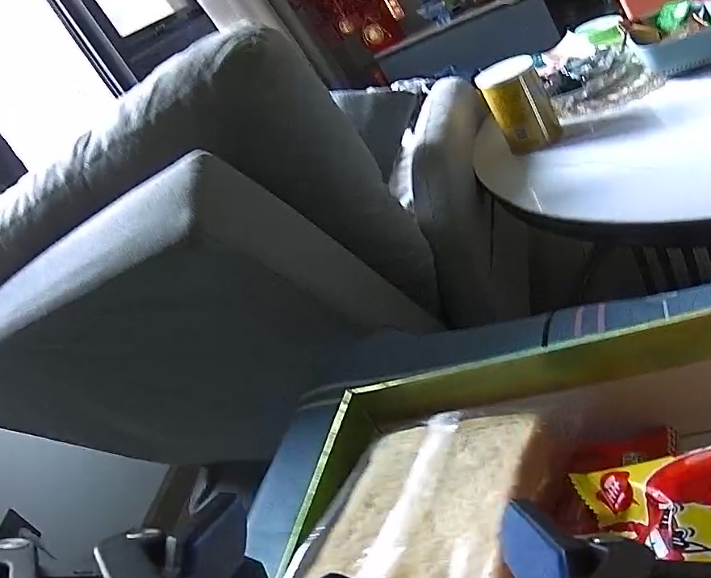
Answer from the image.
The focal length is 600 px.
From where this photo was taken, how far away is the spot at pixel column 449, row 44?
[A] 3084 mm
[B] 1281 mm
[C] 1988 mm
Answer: [C] 1988 mm
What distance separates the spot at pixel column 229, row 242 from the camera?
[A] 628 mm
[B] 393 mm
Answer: [B] 393 mm
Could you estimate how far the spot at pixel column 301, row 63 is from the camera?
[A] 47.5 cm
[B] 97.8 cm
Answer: [A] 47.5 cm
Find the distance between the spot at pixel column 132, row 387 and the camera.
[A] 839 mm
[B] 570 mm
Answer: [B] 570 mm
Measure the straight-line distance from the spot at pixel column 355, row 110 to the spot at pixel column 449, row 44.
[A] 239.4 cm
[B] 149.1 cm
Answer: [B] 149.1 cm
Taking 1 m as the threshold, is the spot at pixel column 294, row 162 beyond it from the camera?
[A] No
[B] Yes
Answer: [A] No
